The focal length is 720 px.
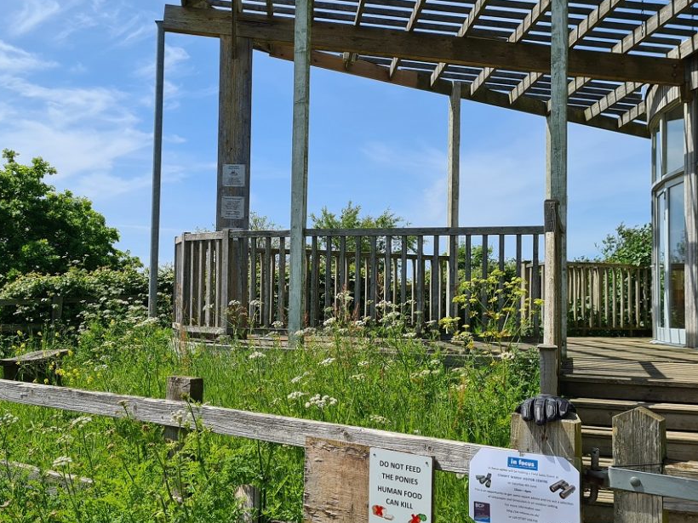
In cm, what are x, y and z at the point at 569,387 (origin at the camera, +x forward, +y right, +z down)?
(638, 187, 108)

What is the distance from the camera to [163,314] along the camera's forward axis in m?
12.6

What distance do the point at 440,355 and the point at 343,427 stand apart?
3013 mm

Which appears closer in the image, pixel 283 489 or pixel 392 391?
pixel 283 489

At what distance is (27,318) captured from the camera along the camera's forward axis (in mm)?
13256

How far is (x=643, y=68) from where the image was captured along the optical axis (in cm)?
1128

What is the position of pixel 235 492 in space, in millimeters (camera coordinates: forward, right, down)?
(3234, -513, 1042)

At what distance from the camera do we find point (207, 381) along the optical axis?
6.38m

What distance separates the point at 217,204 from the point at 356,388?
5.49 metres

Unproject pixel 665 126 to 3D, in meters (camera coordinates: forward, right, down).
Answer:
(12.27, 5.12, -2.21)

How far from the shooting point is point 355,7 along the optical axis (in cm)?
1005

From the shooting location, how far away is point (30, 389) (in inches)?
178

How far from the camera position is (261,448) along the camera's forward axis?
379 cm

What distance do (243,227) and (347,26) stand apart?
332 centimetres

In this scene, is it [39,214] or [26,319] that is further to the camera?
[39,214]

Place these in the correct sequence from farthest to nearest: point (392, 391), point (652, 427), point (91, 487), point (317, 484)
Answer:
point (392, 391) → point (91, 487) → point (317, 484) → point (652, 427)

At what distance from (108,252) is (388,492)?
3186cm

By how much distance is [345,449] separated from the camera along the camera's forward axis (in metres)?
3.05

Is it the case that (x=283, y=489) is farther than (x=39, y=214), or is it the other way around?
(x=39, y=214)

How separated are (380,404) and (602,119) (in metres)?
11.5

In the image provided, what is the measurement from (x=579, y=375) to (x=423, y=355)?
1.34 m

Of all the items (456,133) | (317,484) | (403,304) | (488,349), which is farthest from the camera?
(456,133)

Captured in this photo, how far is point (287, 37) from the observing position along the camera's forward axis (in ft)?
34.3
